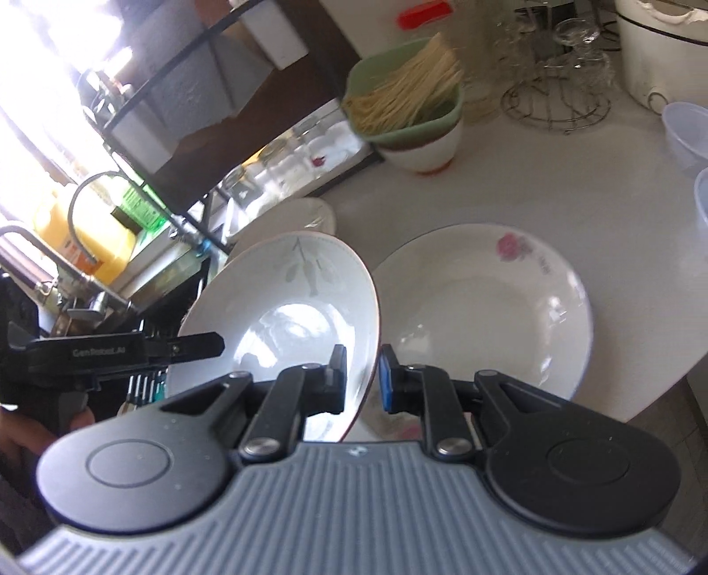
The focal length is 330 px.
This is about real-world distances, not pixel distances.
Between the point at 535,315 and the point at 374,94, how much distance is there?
0.989 ft

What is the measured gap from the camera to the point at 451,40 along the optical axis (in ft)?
1.244

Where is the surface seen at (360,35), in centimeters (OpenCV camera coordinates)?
(0.3, -39.8, 44.9)

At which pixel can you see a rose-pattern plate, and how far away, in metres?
(482, 310), 0.269 metres

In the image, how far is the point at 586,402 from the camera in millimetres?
187

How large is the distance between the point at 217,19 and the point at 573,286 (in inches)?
18.91

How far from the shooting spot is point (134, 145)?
0.348m

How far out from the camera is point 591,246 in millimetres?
252

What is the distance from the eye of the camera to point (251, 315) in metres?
0.232

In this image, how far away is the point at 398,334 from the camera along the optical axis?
292mm

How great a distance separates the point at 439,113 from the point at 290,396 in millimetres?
343

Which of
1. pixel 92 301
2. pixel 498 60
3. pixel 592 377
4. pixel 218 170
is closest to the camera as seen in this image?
pixel 592 377

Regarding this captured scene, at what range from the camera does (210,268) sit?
0.538 m

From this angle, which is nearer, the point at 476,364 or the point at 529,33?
the point at 476,364

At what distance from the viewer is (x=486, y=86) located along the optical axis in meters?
0.398

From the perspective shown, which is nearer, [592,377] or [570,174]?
[592,377]

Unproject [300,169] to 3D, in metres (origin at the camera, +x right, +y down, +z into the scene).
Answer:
(-0.097, -0.170, 0.523)

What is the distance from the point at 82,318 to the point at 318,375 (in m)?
0.755
